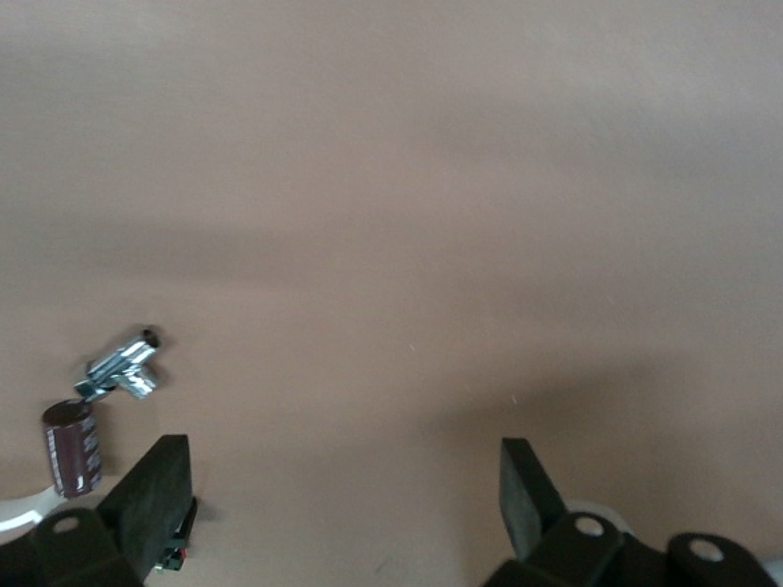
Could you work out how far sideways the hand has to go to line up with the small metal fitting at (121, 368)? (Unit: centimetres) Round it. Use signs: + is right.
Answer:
-15
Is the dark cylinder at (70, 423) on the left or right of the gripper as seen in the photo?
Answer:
left
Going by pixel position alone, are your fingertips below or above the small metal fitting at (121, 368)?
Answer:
below
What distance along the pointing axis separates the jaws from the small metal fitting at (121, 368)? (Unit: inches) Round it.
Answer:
7
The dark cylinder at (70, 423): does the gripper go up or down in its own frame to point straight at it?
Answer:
down
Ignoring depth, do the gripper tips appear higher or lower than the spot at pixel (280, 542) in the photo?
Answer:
higher
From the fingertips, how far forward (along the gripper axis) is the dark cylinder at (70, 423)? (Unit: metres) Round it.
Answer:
0.18
